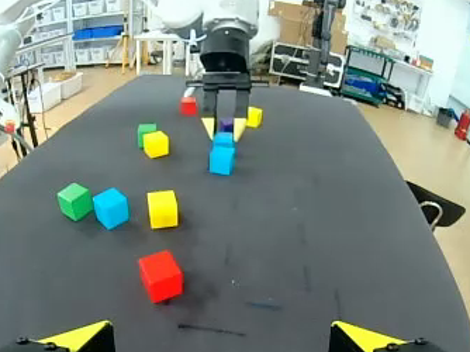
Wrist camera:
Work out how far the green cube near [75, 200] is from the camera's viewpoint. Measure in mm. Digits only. 309
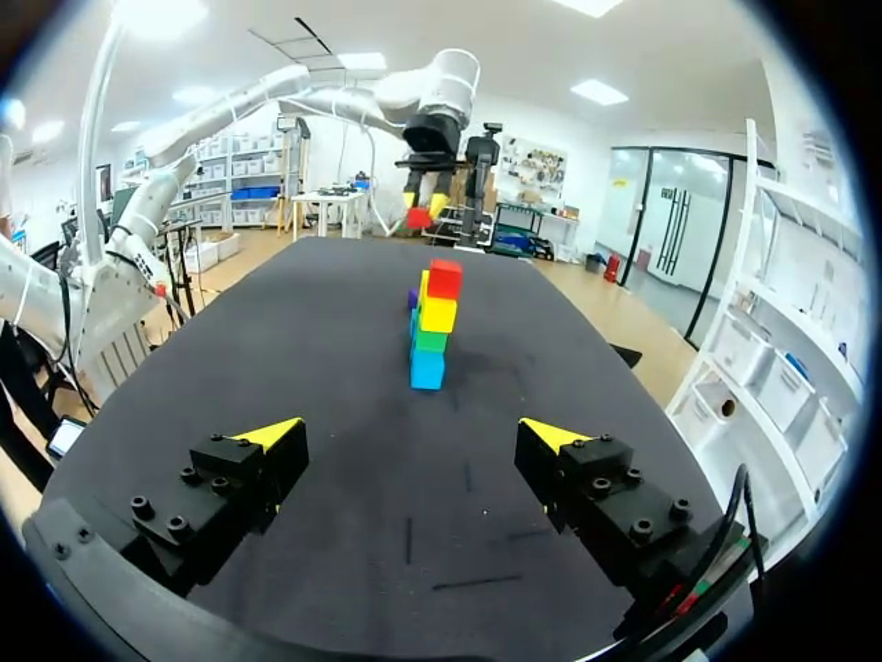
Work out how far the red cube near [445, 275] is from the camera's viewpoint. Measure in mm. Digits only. 268
